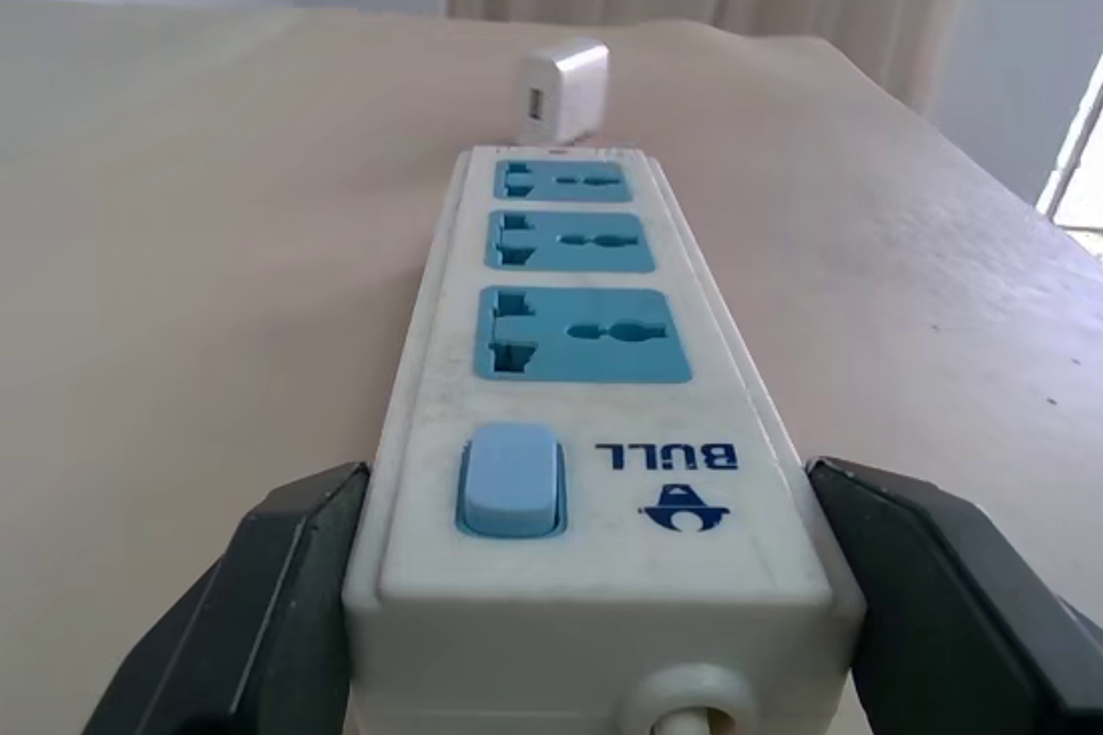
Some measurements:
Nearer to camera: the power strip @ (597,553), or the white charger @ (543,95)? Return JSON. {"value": "power strip"}
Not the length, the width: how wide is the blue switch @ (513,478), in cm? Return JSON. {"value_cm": 1.2}
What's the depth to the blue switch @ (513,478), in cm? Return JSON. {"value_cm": 9.4}
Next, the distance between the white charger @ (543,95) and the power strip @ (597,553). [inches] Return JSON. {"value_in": 10.5}
